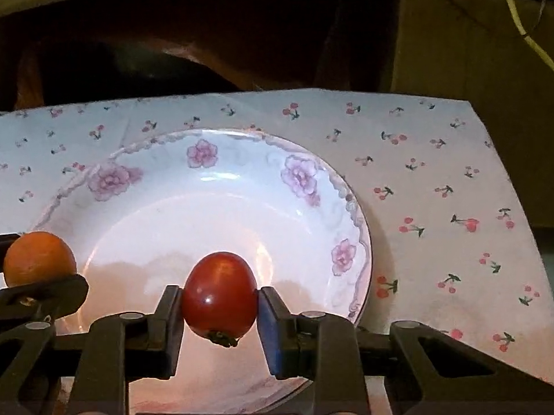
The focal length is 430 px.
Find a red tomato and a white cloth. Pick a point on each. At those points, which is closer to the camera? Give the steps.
Red tomato: pixel (219, 292), depth: about 13.4 cm
White cloth: pixel (457, 264), depth: about 20.5 cm
Depths: 13.4 < 20.5
Answer: red tomato
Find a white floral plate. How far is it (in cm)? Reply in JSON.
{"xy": [174, 199], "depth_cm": 25.9}
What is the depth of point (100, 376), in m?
0.070
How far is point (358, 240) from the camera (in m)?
0.190
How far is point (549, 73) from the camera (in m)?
0.261
